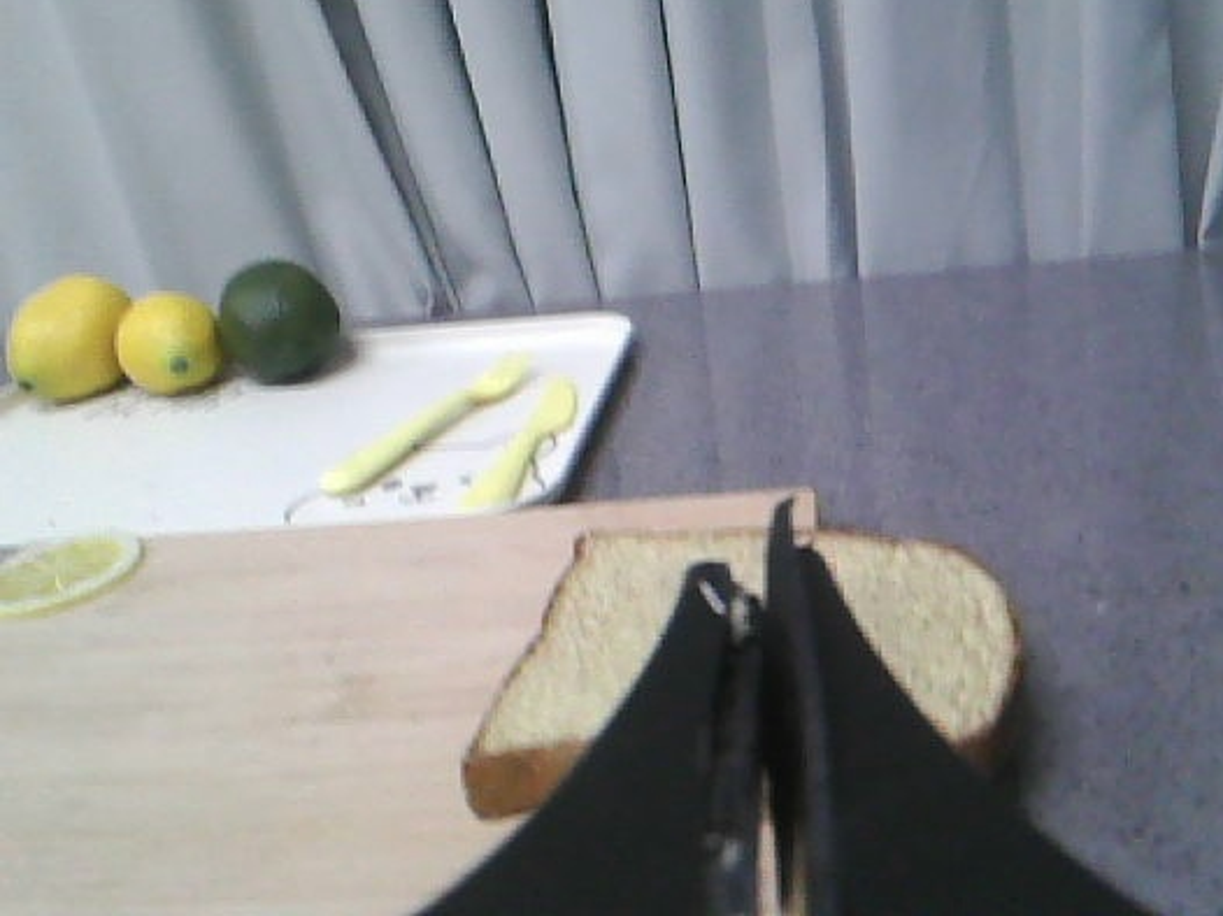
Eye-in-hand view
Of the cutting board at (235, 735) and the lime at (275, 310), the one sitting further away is the lime.
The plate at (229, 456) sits 587mm from the camera.
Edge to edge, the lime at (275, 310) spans 71mm.
